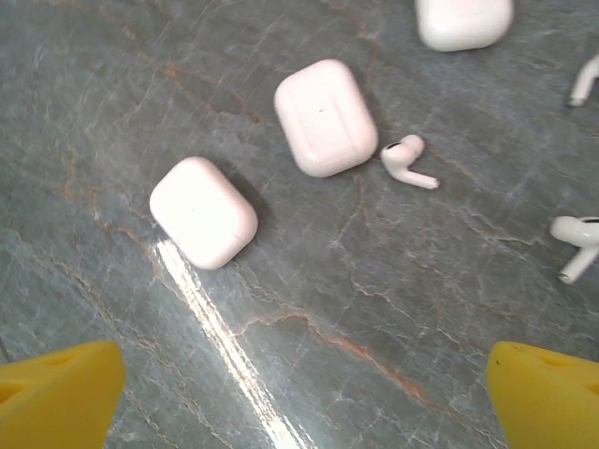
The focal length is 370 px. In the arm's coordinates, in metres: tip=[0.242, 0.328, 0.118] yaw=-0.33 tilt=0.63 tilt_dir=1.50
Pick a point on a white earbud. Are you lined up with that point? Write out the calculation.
White earbud: at (577, 231)
Going straight down, the gripper lands at: (340, 317)
Offset right in the image ~ 0.111 m
Offset up in the image ~ 0.041 m
Image right, in the arm's axes = (cos(yaw), sin(yaw)) = (cos(-0.33), sin(-0.33)) = (0.946, -0.324)
Image up, in the arm's axes = (-sin(yaw), cos(yaw)) = (0.324, 0.946)
Move = offset right * image right + offset up * image up = 0.111 * (0.946, -0.324) + 0.041 * (0.324, 0.946) = (0.118, 0.003) m
New position = tip + move = (0.242, 0.328) + (0.118, 0.003) = (0.360, 0.331) m
Length of the move = sqrt(0.118**2 + 0.003**2) = 0.118 m
Lined up (within 0.02 m)? 0.118 >= 0.02, so no
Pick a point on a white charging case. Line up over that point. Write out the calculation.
White charging case: at (328, 123)
Going straight down, the gripper lands at: (340, 317)
Offset right in the image ~ -0.002 m
Offset up in the image ~ 0.099 m
Image right, in the arm's axes = (cos(yaw), sin(yaw)) = (cos(-0.33), sin(-0.33)) = (0.946, -0.324)
Image up, in the arm's axes = (-sin(yaw), cos(yaw)) = (0.324, 0.946)
Move = offset right * image right + offset up * image up = -0.002 * (0.946, -0.324) + 0.099 * (0.324, 0.946) = (0.030, 0.094) m
New position = tip + move = (0.242, 0.328) + (0.030, 0.094) = (0.272, 0.422) m
Length of the move = sqrt(0.030**2 + 0.094**2) = 0.099 m
Lined up before moving (within 0.02 m)? 0.099 >= 0.02, so no
